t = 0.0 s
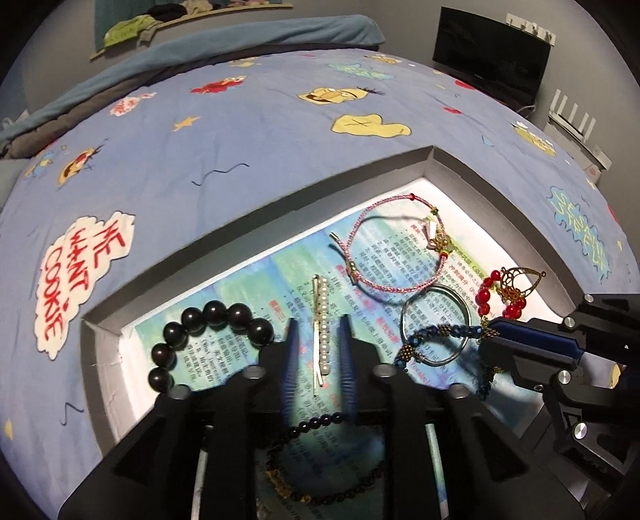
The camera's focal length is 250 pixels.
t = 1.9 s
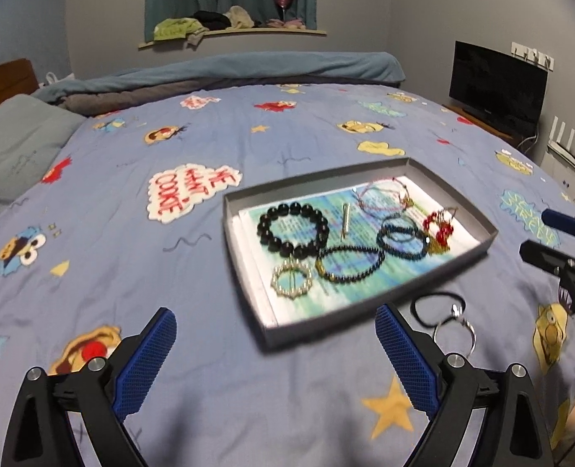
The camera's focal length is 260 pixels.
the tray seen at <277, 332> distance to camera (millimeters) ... 176
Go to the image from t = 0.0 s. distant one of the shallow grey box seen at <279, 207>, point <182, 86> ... point <182, 86>
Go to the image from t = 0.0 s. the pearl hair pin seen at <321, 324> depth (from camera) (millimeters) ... 131
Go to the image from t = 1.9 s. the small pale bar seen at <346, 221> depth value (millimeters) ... 303
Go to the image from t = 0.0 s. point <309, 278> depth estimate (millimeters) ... 147
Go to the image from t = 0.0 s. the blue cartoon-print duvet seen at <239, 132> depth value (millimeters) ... 255
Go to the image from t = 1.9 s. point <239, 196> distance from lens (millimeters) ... 313
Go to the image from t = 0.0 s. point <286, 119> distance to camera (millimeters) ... 272
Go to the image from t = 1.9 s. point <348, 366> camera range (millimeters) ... 177
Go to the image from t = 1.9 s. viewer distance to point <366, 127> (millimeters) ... 570
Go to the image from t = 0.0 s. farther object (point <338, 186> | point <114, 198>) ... point <114, 198>
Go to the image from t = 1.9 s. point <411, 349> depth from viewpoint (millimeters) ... 75
